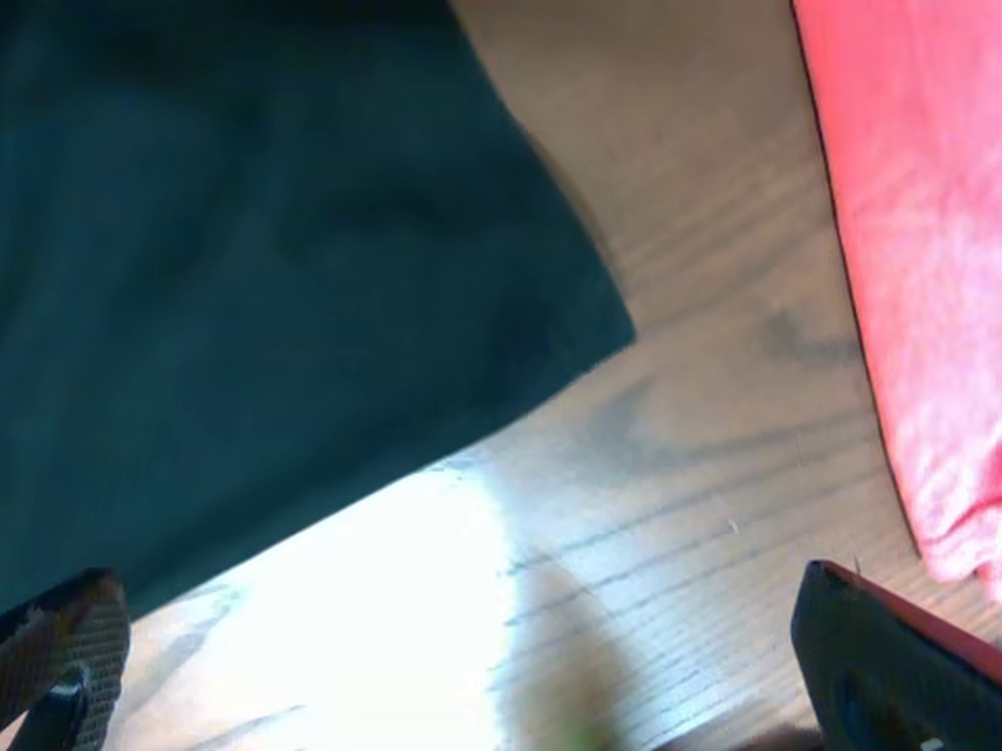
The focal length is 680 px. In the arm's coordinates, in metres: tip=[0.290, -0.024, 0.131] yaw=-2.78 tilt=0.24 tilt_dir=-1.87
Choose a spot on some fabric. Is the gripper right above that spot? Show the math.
Fabric: at (969, 90)
Going straight down, the gripper lands at: (395, 373)
Gap right in the image ≈ 0.197 m
Gap up in the image ≈ 0.097 m
Image right, in the arm's axes = (cos(yaw), sin(yaw)) = (cos(-2.78), sin(-2.78)) = (-0.935, -0.354)
Image up, in the arm's axes = (-sin(yaw), cos(yaw)) = (0.354, -0.935)
Move = gap right × image right + gap up × image up = 0.197 × (-0.935, -0.354) + 0.097 × (0.354, -0.935) = (-0.150, -0.160) m
New position = tip + move = (0.290, -0.024) + (-0.150, -0.160) = (0.140, -0.184) m
Distance to move = √((-0.150)² + (-0.160)²) = 0.219 m
Lined up (within 0.02 m)? 0.219 ≥ 0.02, so no
